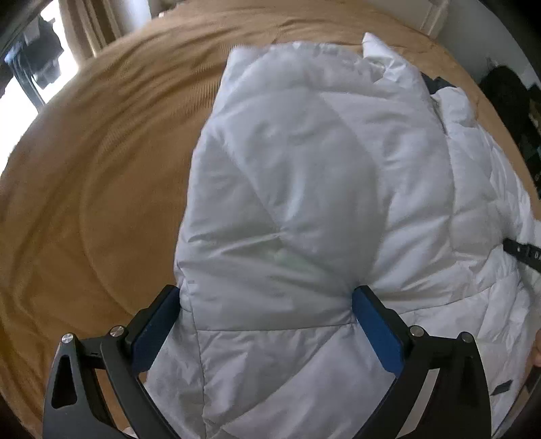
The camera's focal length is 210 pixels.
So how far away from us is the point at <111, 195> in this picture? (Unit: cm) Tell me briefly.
That's 15.6 cm.

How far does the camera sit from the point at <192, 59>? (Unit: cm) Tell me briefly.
Depth: 22.8 cm.

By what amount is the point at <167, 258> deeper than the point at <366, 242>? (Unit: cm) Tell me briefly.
It's 2.6 cm farther away.

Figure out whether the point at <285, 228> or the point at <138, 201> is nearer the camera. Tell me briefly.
The point at <285, 228> is closer to the camera.

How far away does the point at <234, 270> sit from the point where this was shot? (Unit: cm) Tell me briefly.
Estimated at 10.7 cm.

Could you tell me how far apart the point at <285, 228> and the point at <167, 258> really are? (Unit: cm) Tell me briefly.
~9.1 cm

